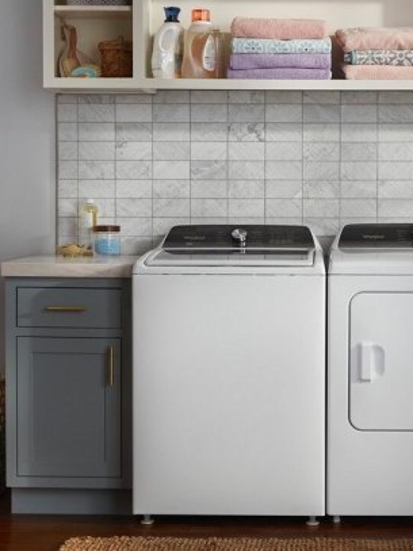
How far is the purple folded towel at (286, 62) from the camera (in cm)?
354.1
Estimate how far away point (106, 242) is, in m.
3.727
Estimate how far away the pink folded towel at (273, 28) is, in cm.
355.1
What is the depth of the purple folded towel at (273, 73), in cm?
355.1
